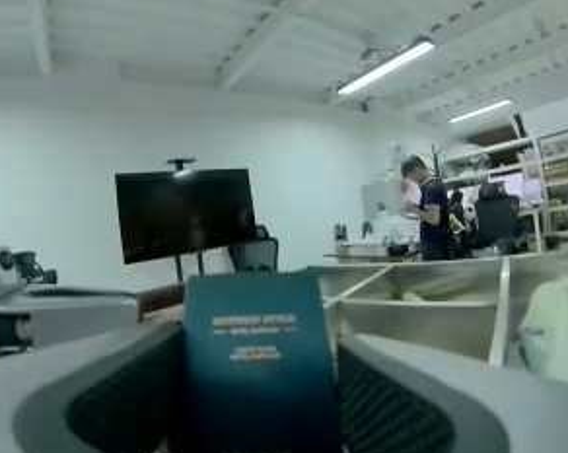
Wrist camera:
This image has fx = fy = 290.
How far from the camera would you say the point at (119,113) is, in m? About 2.505 metres
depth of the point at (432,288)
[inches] About 21.2 inches
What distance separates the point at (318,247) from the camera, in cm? About 366.3 centimetres
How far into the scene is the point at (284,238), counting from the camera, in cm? About 342.3 centimetres
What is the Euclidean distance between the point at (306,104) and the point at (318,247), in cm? About 192.7 centimetres
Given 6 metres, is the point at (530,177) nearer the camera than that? Yes
